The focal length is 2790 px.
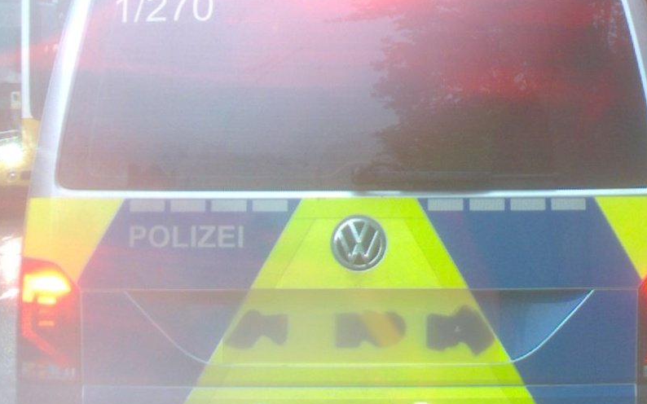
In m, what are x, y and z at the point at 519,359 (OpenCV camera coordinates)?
(0.49, 0.39, 7.02)

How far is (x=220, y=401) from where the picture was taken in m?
7.01

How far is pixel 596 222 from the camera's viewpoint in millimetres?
7006

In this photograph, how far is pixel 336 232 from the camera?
6.98 meters

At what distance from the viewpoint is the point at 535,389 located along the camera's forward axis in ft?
23.0

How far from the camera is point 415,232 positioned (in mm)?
6978

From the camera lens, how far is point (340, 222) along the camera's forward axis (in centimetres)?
698

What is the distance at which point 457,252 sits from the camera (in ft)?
23.0

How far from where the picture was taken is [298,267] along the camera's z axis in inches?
276

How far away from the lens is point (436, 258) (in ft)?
23.0
